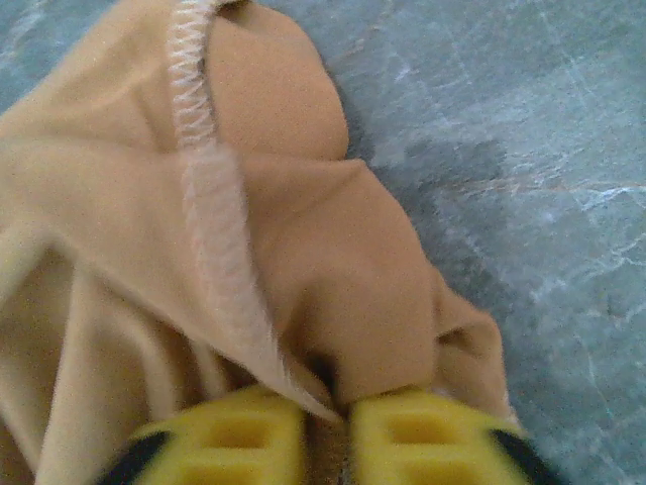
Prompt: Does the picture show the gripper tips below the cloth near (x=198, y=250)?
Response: yes

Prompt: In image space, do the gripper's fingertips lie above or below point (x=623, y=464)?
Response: above

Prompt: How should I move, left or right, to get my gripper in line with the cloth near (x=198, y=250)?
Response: left

